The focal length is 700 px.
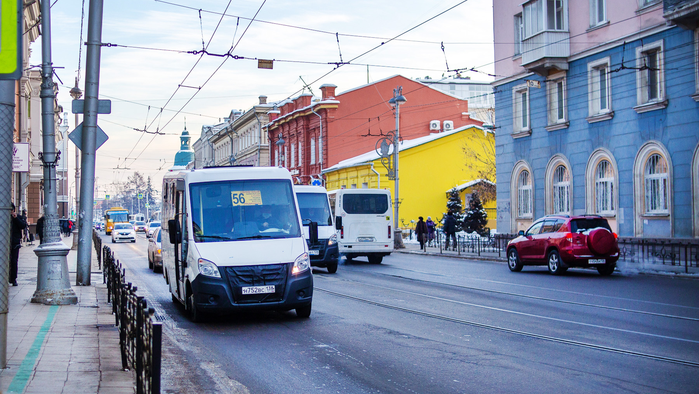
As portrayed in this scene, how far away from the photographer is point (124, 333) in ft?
22.8

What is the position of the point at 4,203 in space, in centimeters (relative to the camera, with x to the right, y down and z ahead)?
(-283, 5, 576)

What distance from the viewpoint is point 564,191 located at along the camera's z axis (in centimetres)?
2870

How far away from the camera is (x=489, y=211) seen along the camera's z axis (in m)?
49.7

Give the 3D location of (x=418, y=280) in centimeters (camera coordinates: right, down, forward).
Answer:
(173, 210, 1769)

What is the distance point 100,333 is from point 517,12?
26.2 metres

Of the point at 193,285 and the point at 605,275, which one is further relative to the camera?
the point at 605,275

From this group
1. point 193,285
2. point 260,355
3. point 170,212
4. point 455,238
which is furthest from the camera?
point 455,238

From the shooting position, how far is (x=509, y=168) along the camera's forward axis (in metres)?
32.9

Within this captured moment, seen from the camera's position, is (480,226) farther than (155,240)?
Yes

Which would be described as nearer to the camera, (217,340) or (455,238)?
(217,340)

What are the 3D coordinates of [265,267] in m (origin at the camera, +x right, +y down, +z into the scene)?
(-1.23, 1.03, 10.35)

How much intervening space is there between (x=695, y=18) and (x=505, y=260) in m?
10.1

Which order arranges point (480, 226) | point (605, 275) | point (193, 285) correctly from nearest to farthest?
point (193, 285) < point (605, 275) < point (480, 226)

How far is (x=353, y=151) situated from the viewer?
5575 cm

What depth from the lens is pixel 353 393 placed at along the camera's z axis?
247 inches

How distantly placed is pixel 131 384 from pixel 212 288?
12.7ft

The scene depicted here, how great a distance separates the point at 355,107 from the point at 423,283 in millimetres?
38569

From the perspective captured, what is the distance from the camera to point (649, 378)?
670cm

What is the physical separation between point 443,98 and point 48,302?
46.3 meters

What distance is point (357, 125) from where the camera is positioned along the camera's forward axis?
2149 inches

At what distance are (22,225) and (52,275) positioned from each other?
148 inches

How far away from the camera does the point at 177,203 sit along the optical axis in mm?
12250
